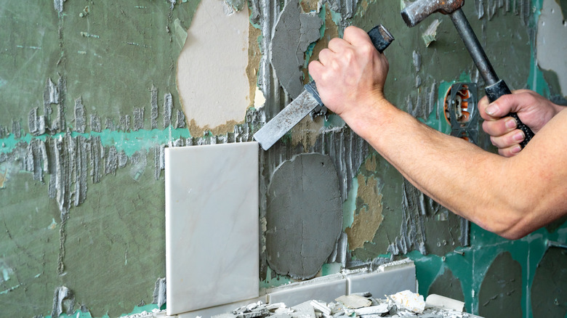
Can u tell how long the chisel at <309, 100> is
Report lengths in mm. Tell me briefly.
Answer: The real-world length of the chisel at <309, 100> comes to approximately 244 millimetres.
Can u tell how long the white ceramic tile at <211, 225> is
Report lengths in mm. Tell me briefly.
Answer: The real-world length of the white ceramic tile at <211, 225> comes to approximately 228 millimetres.
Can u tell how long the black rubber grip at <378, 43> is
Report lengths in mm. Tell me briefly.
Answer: The real-world length of the black rubber grip at <378, 43> comes to approximately 141 millimetres.
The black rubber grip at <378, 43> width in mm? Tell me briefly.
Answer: The physical width of the black rubber grip at <378, 43> comes out to 34 millimetres.
